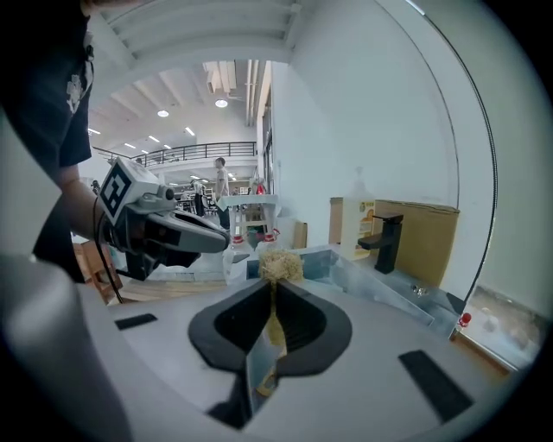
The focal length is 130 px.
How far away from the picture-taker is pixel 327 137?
0.72 meters

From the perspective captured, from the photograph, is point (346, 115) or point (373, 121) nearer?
point (373, 121)

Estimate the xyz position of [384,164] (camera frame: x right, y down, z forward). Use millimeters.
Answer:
(406, -195, 387)

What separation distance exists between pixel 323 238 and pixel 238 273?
26.32 inches

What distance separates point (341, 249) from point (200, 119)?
6889 millimetres

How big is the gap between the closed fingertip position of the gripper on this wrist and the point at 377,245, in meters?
0.29

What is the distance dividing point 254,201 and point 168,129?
656.2 cm

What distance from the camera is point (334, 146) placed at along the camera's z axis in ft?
2.19

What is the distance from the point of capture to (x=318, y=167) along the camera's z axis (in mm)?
876

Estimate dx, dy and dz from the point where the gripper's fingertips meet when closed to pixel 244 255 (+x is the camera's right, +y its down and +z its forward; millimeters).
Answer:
(-116, 97, 373)

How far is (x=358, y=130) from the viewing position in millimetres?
482

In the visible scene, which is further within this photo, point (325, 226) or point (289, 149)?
point (289, 149)

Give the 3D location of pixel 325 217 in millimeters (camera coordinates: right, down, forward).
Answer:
(322, 12, 834)

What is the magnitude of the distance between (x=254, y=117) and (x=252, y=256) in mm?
6361

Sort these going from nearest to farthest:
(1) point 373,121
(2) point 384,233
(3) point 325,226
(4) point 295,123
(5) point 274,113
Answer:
(2) point 384,233
(1) point 373,121
(3) point 325,226
(4) point 295,123
(5) point 274,113

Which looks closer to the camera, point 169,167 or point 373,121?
point 373,121

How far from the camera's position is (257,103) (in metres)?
3.98

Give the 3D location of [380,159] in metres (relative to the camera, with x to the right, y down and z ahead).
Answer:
(0.401, -0.220, 0.401)

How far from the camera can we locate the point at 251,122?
5003 mm

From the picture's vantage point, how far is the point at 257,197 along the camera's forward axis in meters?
1.33

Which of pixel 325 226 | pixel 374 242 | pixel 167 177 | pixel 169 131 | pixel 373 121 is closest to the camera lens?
pixel 374 242

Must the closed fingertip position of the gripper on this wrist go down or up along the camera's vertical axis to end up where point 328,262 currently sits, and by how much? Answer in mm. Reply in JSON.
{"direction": "down", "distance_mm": 144}

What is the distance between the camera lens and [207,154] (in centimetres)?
517.4

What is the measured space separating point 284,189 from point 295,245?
0.85 m

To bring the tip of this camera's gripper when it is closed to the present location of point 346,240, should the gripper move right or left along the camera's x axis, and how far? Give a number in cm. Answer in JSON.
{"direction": "right", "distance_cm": 24.4}

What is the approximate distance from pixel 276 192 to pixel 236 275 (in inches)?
78.63

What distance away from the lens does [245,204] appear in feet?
4.30
